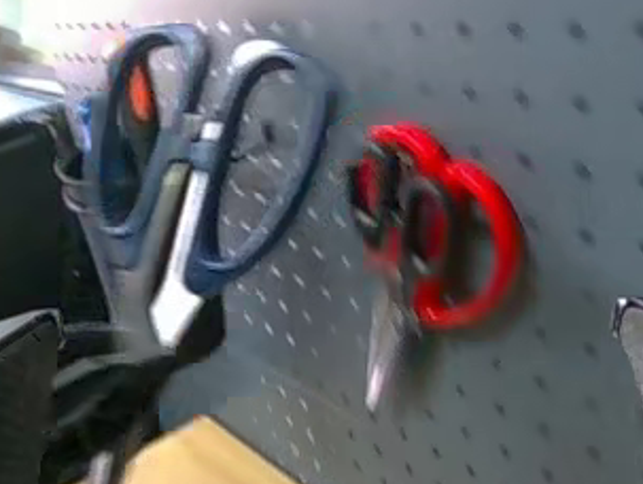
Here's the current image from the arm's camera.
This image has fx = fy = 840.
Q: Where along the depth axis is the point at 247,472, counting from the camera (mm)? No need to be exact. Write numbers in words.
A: Six hundred fourteen millimetres
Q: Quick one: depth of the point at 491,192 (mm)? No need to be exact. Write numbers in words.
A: Three hundred eighteen millimetres
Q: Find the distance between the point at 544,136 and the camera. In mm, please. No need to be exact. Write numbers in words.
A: Two hundred ninety-four millimetres
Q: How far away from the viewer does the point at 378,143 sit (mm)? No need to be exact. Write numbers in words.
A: Three hundred fifty-three millimetres
